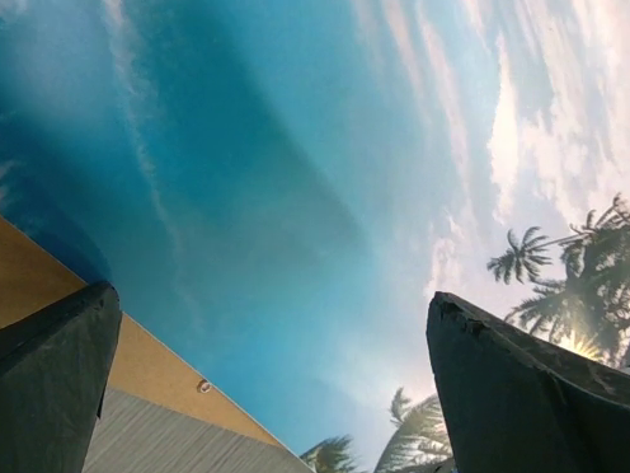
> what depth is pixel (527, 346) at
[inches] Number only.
4.1
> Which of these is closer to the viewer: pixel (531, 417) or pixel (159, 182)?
pixel (531, 417)
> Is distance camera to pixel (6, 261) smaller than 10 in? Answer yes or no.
Yes
